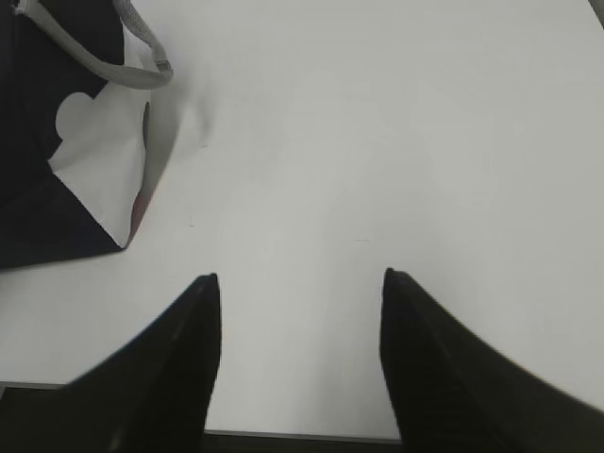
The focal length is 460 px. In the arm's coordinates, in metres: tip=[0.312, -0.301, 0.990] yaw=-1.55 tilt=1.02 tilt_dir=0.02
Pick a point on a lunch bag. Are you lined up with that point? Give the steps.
Lunch bag: at (57, 142)
Spot straight below the gripper: (292, 438)
Offset right in the picture ≈ -0.174 m
Offset up in the picture ≈ 0.190 m
Picture right, in the arm's axes = (cos(yaw), sin(yaw)) = (cos(-1.55), sin(-1.55)) = (0.021, -1.000)
Picture up, in the arm's axes = (-sin(yaw), cos(yaw)) = (1.000, 0.021)
Move = offset right · picture right + offset up · picture up = -0.174 · (0.021, -1.000) + 0.190 · (1.000, 0.021) = (0.186, 0.178) m
Target = tip + move = (0.312, -0.301) + (0.186, 0.178) = (0.498, -0.123) m
Distance to move = √(0.186² + 0.178²) = 0.257 m
Lined up (within 0.02 m)? 0.257 ≥ 0.02, so no
